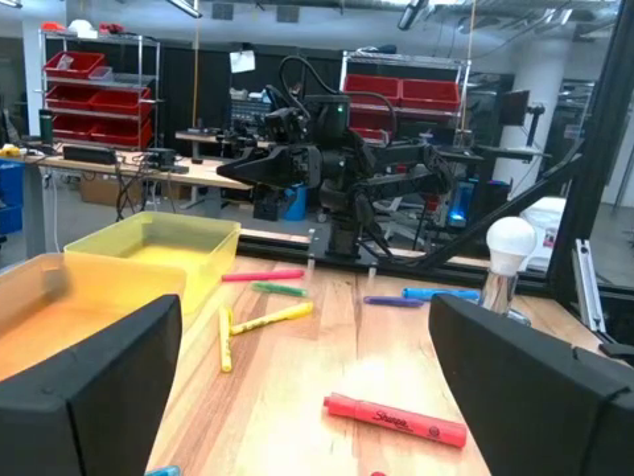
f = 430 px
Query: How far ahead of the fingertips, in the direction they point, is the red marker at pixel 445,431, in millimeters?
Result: 189 millimeters
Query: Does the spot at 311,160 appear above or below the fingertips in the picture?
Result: above
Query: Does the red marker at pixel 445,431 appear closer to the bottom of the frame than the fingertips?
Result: yes
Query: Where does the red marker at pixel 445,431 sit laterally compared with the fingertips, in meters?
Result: right by 0.137 meters
